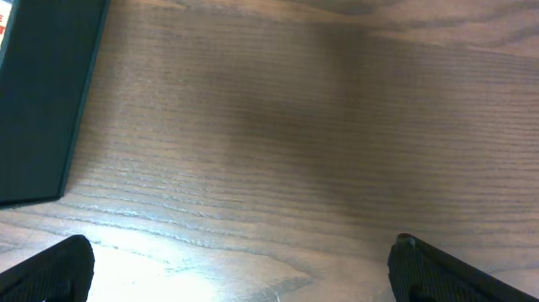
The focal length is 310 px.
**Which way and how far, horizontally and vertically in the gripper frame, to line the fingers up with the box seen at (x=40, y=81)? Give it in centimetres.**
left by 10.8 centimetres and up by 3.3 centimetres

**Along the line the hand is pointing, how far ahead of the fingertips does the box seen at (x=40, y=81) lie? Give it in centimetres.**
roughly 9.7 centimetres

